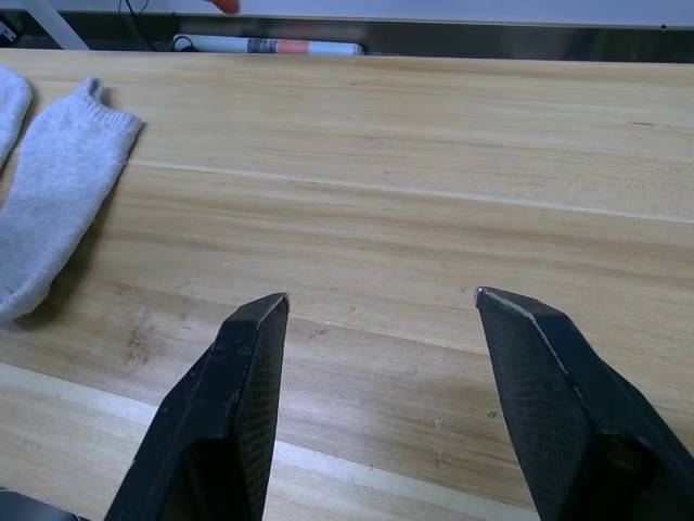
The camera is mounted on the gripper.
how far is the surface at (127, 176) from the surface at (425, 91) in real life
About 0.197 metres
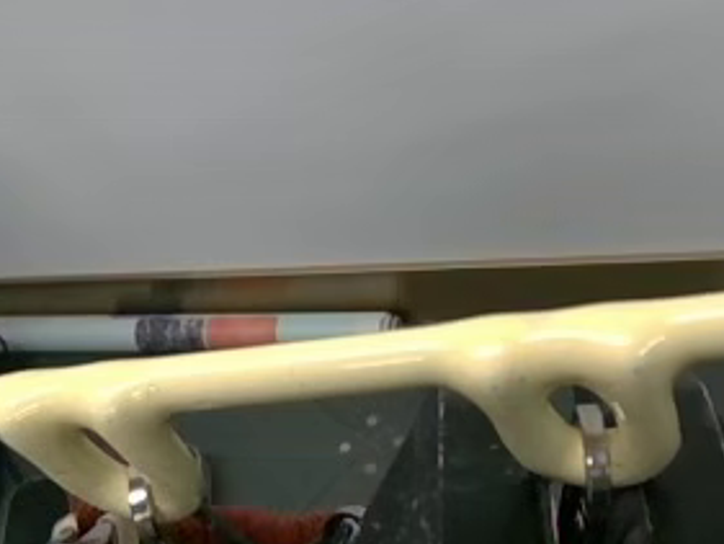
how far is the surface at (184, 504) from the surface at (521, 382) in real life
About 0.037 metres
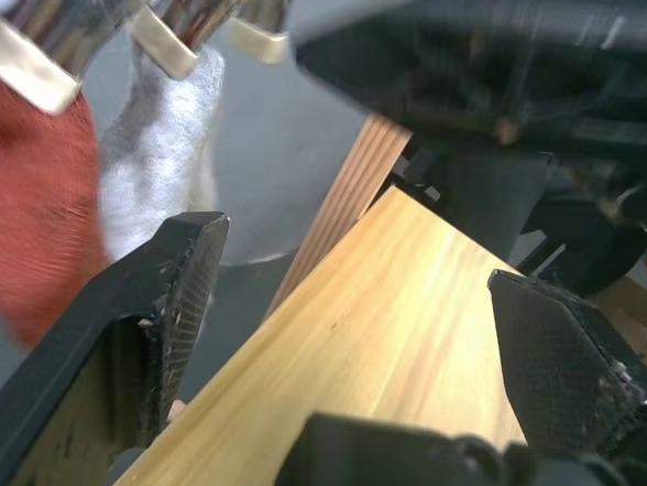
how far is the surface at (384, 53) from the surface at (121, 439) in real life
About 0.085 metres
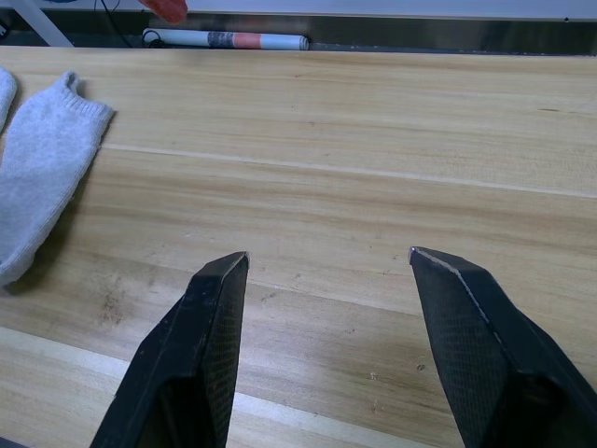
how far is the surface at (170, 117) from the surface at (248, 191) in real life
About 0.099 metres
